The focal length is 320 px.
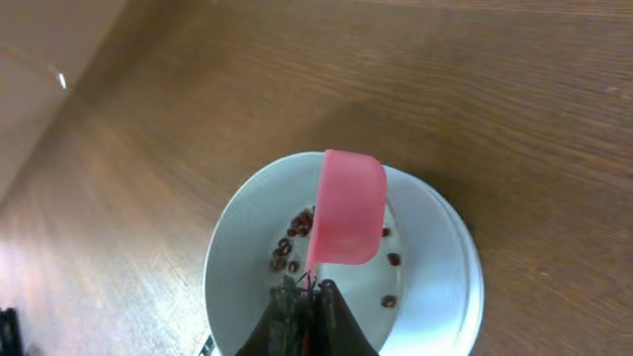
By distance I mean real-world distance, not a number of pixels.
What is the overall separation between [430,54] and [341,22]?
11.6cm

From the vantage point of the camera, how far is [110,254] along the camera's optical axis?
0.410 meters

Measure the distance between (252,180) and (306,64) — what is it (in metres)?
0.192

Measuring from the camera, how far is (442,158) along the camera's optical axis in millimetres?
228

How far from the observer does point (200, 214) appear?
34.4cm

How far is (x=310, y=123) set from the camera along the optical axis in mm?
308

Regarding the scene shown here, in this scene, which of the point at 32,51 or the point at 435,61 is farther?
the point at 32,51

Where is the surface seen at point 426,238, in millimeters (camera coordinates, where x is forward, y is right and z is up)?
(175, 62, -33)

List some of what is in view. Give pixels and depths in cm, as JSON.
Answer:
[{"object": "bowl", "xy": [237, 287], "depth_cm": 19.6}]

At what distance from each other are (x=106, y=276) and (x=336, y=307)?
16.91 inches

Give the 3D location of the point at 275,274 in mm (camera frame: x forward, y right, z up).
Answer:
(211, -25, -64)

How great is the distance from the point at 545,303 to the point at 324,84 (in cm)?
24.3

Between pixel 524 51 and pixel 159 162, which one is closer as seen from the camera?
pixel 524 51

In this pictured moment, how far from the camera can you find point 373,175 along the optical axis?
115 mm

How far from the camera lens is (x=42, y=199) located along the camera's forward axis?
600mm

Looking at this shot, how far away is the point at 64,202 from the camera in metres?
0.540

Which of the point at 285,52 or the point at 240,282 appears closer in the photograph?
the point at 240,282

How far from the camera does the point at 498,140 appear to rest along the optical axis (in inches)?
8.34
